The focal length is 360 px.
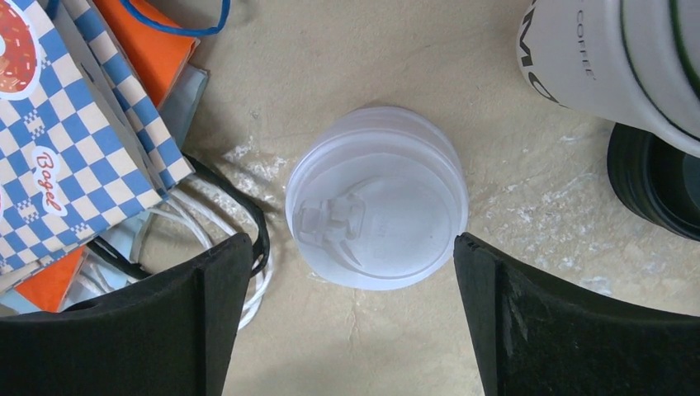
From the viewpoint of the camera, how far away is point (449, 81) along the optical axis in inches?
7.48

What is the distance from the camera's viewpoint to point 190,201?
0.710 feet

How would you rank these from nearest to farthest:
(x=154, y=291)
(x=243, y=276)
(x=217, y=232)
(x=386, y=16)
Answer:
(x=154, y=291) → (x=243, y=276) → (x=386, y=16) → (x=217, y=232)

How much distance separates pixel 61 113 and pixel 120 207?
0.168ft

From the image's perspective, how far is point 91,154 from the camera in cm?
17.4

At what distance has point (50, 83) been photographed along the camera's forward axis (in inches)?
6.58

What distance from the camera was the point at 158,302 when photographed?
79mm

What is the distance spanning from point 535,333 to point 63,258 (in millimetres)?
260

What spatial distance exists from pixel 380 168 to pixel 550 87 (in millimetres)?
79

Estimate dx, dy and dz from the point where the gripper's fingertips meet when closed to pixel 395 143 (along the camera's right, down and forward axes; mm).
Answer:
(19, -41, 5)

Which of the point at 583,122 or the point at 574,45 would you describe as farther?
the point at 583,122

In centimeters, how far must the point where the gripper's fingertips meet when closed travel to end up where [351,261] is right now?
3.1

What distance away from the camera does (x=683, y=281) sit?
0.208 m

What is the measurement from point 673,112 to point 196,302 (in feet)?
0.415

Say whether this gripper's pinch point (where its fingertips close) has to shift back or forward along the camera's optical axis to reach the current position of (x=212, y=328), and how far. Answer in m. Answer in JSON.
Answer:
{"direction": "back", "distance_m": 0.042}

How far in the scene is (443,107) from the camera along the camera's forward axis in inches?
7.65

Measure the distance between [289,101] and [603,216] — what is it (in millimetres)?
190

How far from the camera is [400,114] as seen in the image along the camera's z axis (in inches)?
7.28

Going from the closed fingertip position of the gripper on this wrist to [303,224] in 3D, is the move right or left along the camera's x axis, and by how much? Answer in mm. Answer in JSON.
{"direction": "left", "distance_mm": 23}

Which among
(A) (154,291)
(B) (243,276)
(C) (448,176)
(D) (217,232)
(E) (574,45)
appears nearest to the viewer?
(A) (154,291)

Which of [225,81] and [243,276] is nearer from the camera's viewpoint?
[243,276]

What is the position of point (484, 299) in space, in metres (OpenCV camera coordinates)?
(0.041, 0.030, 0.114)

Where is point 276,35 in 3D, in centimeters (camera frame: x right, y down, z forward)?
(-4.3, -9.1, 19.2)

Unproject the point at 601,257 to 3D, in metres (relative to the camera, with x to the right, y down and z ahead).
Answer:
(0.144, 0.032, 0.209)

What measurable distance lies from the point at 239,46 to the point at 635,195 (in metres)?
0.221

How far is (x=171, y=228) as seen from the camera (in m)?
0.232

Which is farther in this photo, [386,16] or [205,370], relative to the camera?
[386,16]
